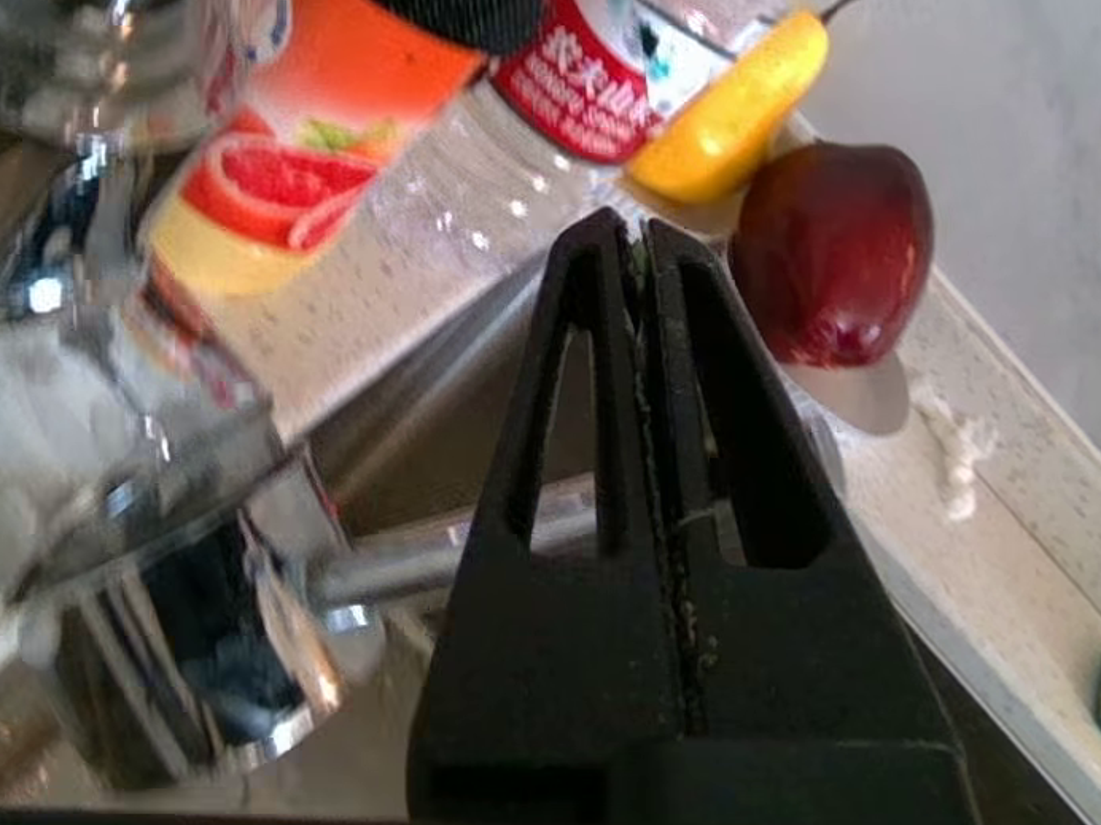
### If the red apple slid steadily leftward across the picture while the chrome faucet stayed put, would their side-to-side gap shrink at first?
yes

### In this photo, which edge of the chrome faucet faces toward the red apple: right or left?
right

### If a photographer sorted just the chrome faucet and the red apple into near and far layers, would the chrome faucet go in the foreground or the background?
the foreground

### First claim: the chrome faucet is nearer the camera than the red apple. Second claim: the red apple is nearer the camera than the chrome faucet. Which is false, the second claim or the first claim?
the second claim

